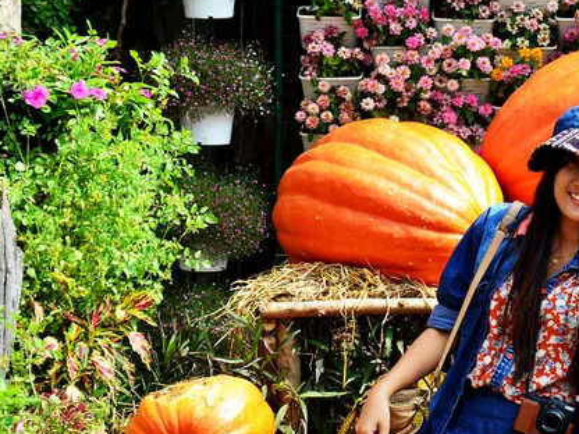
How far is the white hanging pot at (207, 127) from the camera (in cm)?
509.4
